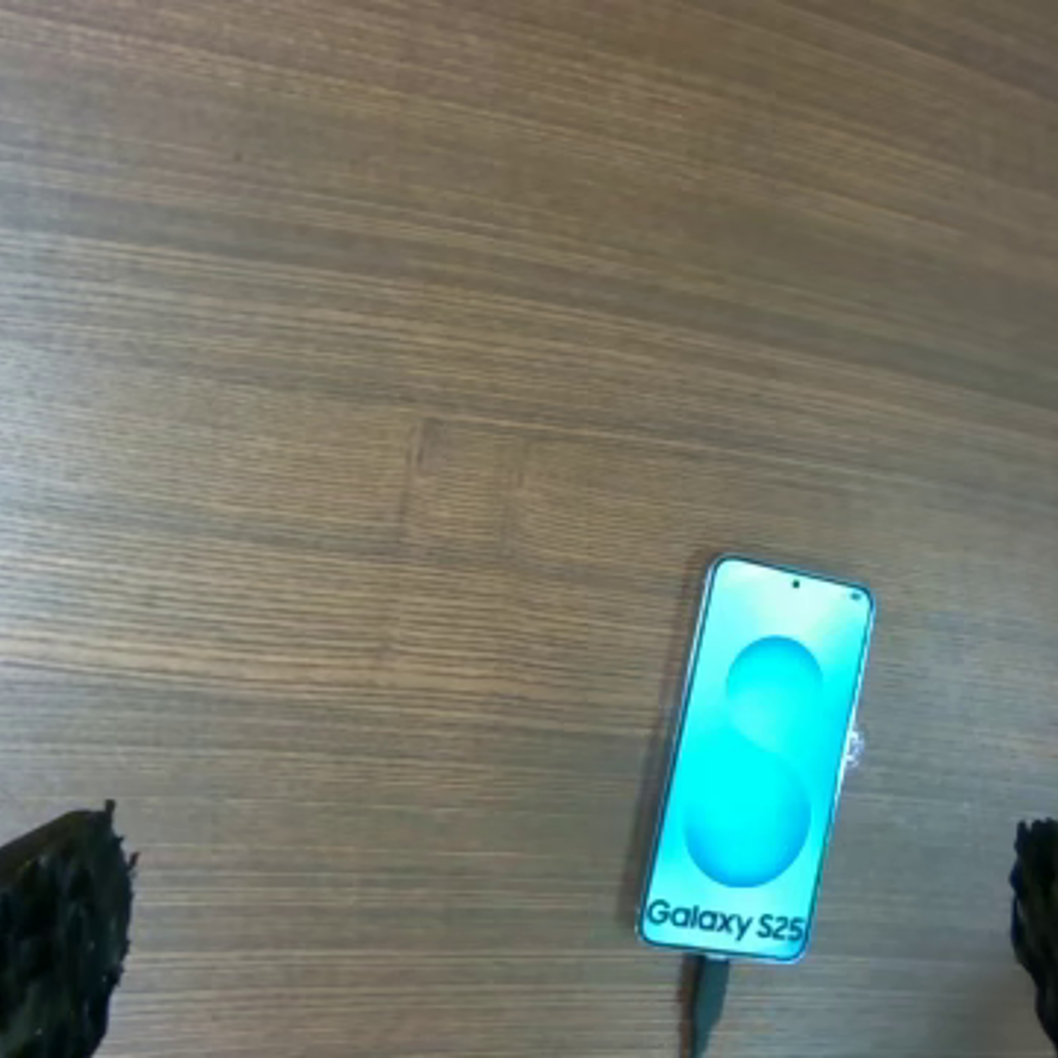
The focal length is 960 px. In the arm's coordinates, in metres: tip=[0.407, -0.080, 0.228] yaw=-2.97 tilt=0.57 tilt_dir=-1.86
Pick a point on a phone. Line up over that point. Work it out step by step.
Phone: pixel (786, 618)
Where the gripper would land: (393, 658)
Error right in the image ≈ 0.146 m
Error up in the image ≈ 0.014 m
Image right, in the arm's axes = (cos(yaw), sin(yaw)) = (cos(-2.97), sin(-2.97)) = (-0.985, -0.171)
Image up, in the arm's axes = (-sin(yaw), cos(yaw)) = (0.171, -0.985)
Move = error right * image right + error up * image up = 0.146 * (-0.985, -0.171) + 0.014 * (0.171, -0.985) = (-0.141, -0.039) m
Goal = tip + move = (0.407, -0.080) + (-0.141, -0.039) = (0.266, -0.119) m
Distance to move = sqrt((-0.141)^2 + (-0.039)^2) = 0.146 m
Lined up to begin with (within 0.02 m)? 0.146 >= 0.02, so no
